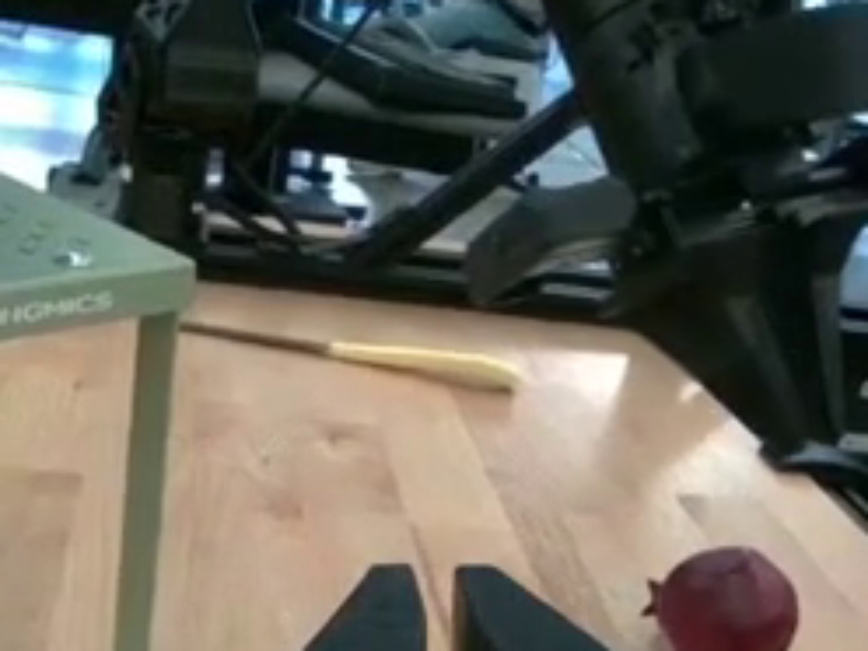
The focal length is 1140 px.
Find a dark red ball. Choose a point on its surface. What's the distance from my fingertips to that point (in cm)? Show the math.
Where the fingertips would meet: at (428, 605), depth ≈ 11.0 cm
Dark red ball: at (722, 603), depth ≈ 40.0 cm
Ahead = object depth - fingertip depth = 40.0 - 11.0 = 29.0 cm
Right of the fingertips ≈ 13.1 cm
Down from the fingertips ≈ 5.0 cm
Distance = √(ahead² + right² + down²) = √(29.0² + 13.1² + 5.0²) = 32.2 cm
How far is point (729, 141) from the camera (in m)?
0.356
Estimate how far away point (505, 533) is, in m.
0.494
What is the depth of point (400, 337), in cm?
71.6
